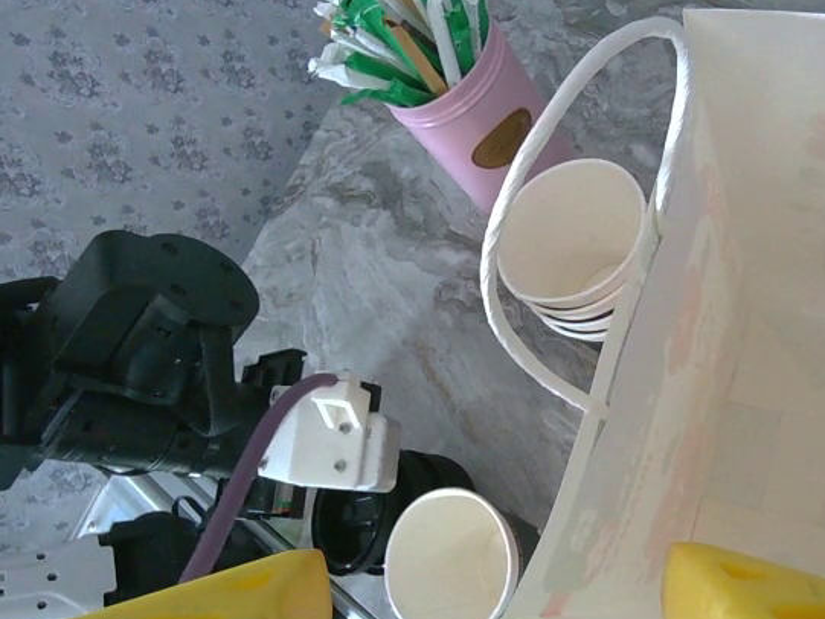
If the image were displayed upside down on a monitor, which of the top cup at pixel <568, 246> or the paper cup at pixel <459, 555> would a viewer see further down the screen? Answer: the top cup
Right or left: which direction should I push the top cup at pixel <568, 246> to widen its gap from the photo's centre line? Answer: right
